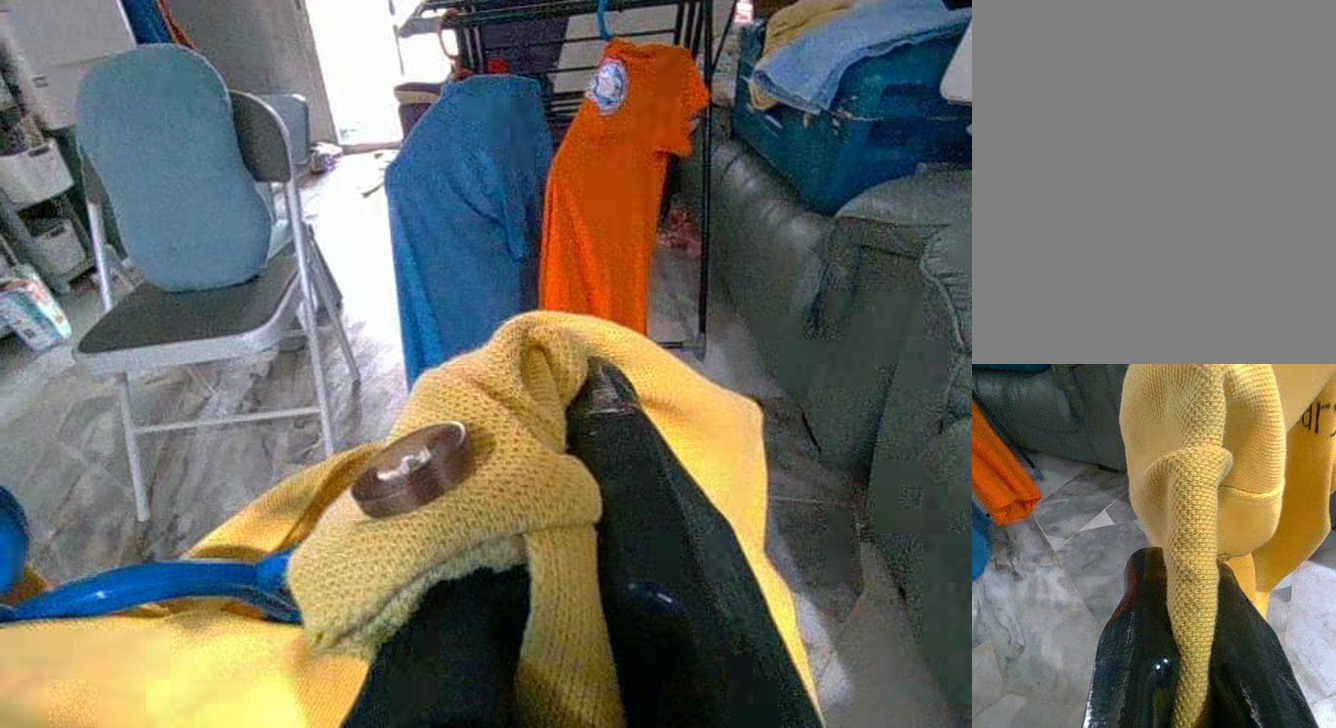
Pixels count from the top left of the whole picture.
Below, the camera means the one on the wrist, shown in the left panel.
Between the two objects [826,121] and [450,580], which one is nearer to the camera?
[450,580]

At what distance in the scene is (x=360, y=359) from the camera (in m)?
1.496

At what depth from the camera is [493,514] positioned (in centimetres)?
5.9

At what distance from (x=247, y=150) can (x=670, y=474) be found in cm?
121.9

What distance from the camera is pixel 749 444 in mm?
125

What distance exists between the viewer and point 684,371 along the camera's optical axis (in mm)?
120

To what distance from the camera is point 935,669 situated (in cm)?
74.3

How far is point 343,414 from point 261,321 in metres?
0.374

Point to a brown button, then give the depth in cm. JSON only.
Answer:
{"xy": [412, 466], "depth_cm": 6.1}

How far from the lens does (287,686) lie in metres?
0.102

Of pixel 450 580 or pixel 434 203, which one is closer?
pixel 450 580

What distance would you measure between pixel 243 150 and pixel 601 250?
693 mm

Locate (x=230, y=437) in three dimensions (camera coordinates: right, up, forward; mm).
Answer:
(-552, -168, 1316)

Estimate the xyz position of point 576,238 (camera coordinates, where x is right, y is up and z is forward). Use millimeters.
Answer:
(126, 171, 874)

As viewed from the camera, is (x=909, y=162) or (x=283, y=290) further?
(x=283, y=290)

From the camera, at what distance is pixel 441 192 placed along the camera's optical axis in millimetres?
879

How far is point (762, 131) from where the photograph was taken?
1176 millimetres

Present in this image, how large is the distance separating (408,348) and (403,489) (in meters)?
0.888
